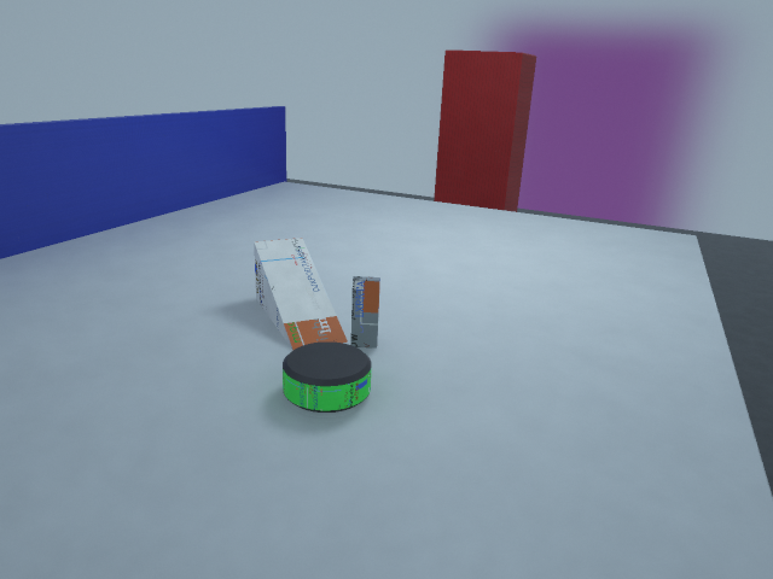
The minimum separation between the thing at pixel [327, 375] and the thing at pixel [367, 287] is 57 mm.
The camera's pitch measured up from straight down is 69 degrees.
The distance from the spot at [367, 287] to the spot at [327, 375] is 139 mm.
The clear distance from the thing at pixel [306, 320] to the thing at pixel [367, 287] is 4 mm.
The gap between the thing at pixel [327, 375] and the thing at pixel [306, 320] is 52 mm.
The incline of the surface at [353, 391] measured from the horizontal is 90 degrees.
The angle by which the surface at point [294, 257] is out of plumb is 65 degrees.
